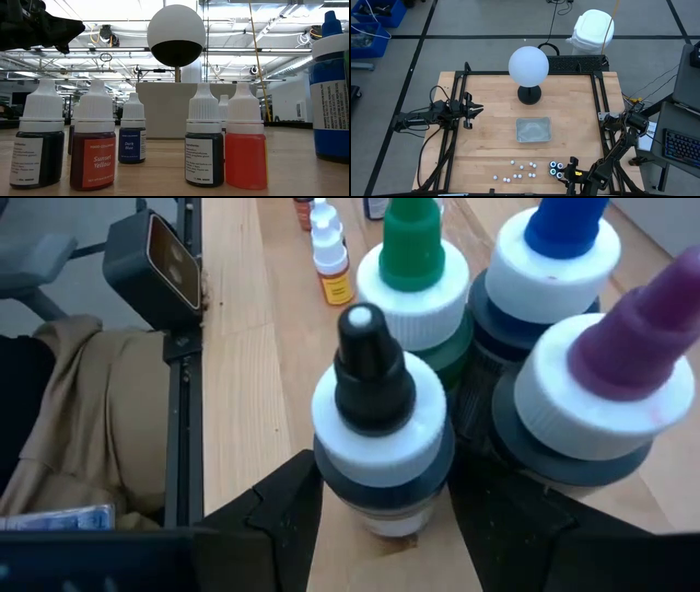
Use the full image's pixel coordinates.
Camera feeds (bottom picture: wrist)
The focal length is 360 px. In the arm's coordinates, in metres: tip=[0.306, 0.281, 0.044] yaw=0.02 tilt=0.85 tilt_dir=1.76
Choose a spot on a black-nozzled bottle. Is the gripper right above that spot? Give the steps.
Black-nozzled bottle: at (380, 421)
Spot straight below the gripper: (386, 458)
Offset right in the image ~ 0.004 m
Offset up in the image ~ -0.007 m (measured in the arm's xy plane; from this camera angle, the point appears above the landing spot)
Image right, in the arm's axes = (cos(yaw), sin(yaw)) = (cos(0.02), sin(0.02)) = (1.000, 0.020)
Image up, in the arm's axes = (-sin(yaw), cos(yaw)) = (-0.020, 1.000)
Move = offset right * image right + offset up * image up = 0.004 * (1.000, 0.020) + (-0.007) * (-0.020, 1.000) = (0.004, -0.007) m
Goal = tip + move = (0.306, 0.281) + (0.004, -0.007) = (0.310, 0.274) m
Length of the move = sqrt(0.004**2 + (-0.007)**2) = 0.008 m
Lined up (within 0.02 m)? 0.008 < 0.02, so yes
